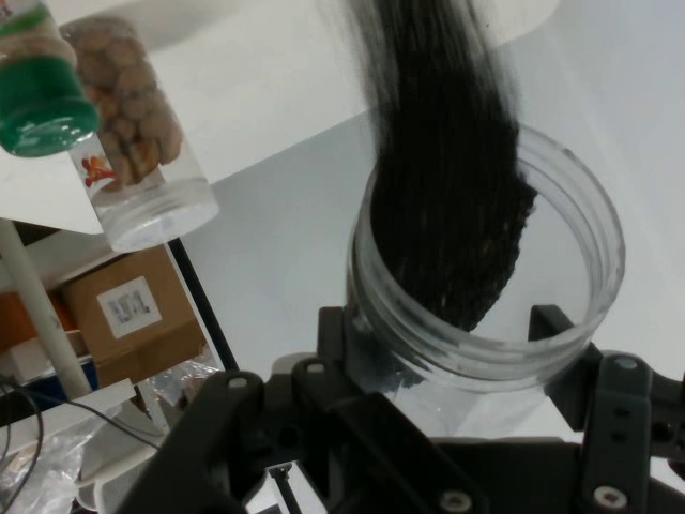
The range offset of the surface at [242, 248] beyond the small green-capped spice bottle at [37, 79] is 88.4cm.
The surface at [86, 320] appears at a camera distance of 132.7cm.
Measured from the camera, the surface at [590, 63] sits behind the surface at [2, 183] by 41.5cm.
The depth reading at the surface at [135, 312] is 133.2cm.
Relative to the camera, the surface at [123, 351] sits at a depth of 133.2cm.
